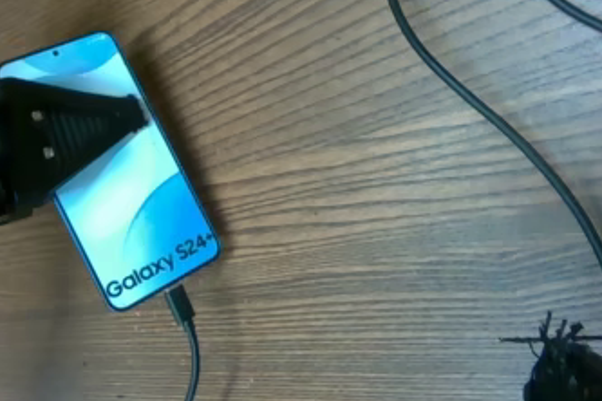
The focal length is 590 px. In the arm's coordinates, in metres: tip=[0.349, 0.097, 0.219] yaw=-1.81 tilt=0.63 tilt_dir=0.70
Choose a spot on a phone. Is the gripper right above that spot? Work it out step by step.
Phone: pixel (131, 208)
Going straight down, the gripper lands at: (487, 192)
Error right in the image ≈ -0.191 m
Error up in the image ≈ -0.019 m
Image right, in the arm's axes = (cos(yaw), sin(yaw)) = (cos(-1.81), sin(-1.81)) = (-0.237, -0.972)
Image up, in the arm's axes = (-sin(yaw), cos(yaw)) = (0.972, -0.237)
Move = error right × image right + error up × image up = -0.191 × (-0.237, -0.972) + (-0.019) × (0.972, -0.237) = (0.027, 0.190) m
New position = tip + move = (0.349, 0.097) + (0.027, 0.190) = (0.376, 0.287) m
Distance to move = √(0.027² + 0.190²) = 0.192 m
Lined up (within 0.02 m)? 0.192 ≥ 0.02, so no
